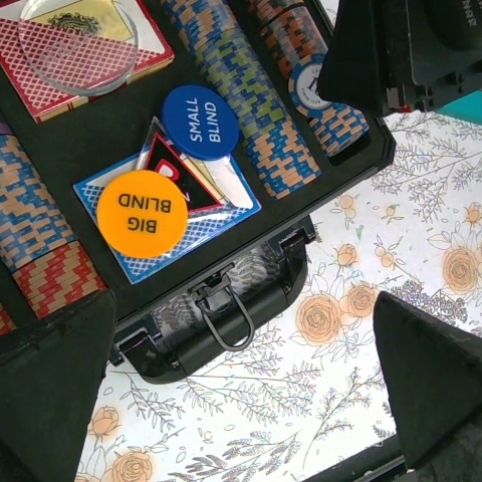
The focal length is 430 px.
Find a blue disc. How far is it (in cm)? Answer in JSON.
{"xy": [199, 117], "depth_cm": 25.4}
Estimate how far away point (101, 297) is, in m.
0.137
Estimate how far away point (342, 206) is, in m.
0.358
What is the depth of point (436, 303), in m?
0.378
